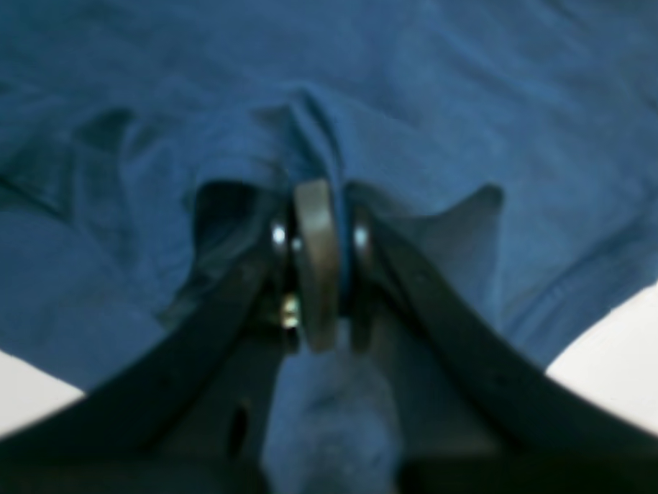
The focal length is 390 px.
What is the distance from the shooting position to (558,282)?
16.2cm

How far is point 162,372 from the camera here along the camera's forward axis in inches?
2.25

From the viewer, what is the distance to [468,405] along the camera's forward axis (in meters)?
0.052

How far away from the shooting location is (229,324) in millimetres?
67

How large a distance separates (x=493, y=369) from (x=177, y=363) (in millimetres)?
46

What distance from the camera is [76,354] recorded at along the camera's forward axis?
0.139 metres

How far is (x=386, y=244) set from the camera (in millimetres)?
86

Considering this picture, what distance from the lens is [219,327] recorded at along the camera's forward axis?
0.218 feet

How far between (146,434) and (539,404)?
0.049 m

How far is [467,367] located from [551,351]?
13.5cm

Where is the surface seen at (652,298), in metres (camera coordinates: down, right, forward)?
(0.027, 0.168, 0.201)

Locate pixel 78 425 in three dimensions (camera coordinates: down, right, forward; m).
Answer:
(0.022, -0.031, 0.048)

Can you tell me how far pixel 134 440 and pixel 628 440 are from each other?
2.29 inches

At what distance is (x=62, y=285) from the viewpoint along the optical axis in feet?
0.447

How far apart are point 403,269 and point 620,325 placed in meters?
0.185

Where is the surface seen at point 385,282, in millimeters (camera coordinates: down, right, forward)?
(7, 11, 77)

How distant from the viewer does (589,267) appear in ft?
0.541

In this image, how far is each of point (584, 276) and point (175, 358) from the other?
0.551 feet
